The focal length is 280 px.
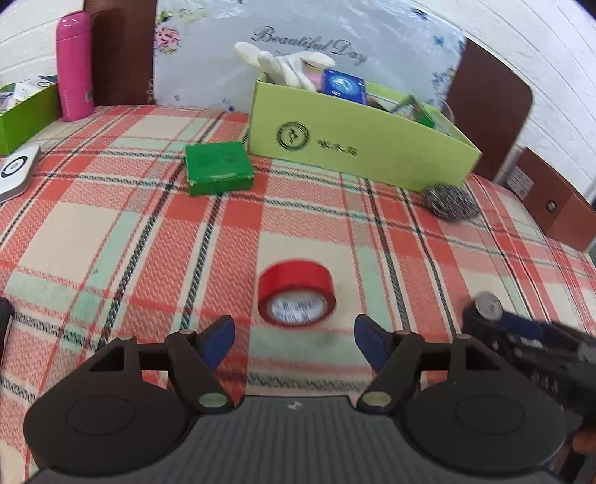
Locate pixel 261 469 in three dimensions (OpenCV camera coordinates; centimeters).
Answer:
(-0.6, 4.0, 3.9)

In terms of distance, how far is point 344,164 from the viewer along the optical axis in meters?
0.306

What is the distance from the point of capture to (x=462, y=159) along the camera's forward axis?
0.929ft

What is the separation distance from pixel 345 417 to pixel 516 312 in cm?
29.9

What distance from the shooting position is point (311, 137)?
282mm

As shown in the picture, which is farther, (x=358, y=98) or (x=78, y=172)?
(x=358, y=98)

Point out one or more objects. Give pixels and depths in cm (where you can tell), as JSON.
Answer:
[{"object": "flat green box", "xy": [219, 168], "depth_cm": 24.0}, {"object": "red tape roll", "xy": [296, 294]}, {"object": "green tray", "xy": [22, 112]}, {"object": "pink bottle", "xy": [73, 65]}]

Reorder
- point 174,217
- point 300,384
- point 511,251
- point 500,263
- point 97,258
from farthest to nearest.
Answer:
point 511,251 > point 500,263 > point 174,217 > point 97,258 > point 300,384

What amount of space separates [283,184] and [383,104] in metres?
0.250

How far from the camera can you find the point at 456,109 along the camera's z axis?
1.254ft

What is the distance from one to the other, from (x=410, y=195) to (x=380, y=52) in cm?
23.4

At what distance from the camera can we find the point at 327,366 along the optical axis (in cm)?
15.9

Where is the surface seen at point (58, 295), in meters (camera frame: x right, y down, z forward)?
(-0.167, 0.031, 0.141)

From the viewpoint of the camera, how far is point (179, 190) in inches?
9.38

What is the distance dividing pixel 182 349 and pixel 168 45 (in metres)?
0.442

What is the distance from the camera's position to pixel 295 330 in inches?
6.83

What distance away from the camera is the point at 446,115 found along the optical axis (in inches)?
15.48

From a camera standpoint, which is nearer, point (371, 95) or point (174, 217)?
point (174, 217)
